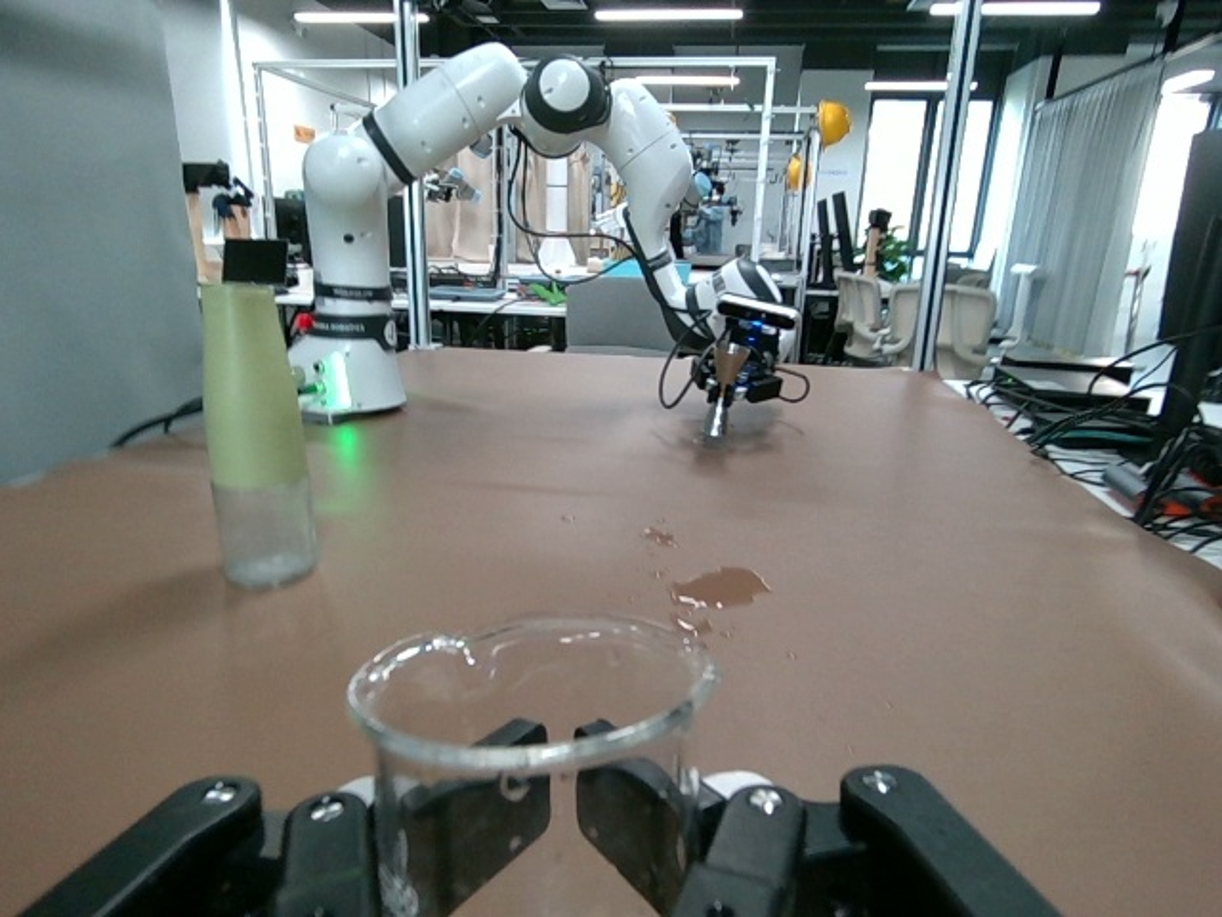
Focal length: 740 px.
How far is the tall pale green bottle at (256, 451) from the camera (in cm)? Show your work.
Actual size ≈ 23.5 cm
Endpoints: (237, 285), (272, 585)
Size in pixels = √((272 − 237)² + (585 − 285)²) = 302 px
Distance from the camera = focal length × actual size / size in pixels = 740 × 23.5 / 302 = 57.6 cm
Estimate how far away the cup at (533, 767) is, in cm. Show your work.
Actual size ≈ 4.4 cm
Endpoints: (379, 767), (692, 767)
Size in pixels = 692 − 379 = 313 px
Distance from the camera = focal length × actual size / size in pixels = 740 × 4.4 / 313 = 10.4 cm
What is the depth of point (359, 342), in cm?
107.6
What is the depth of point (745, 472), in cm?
91.1
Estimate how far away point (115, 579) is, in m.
0.598
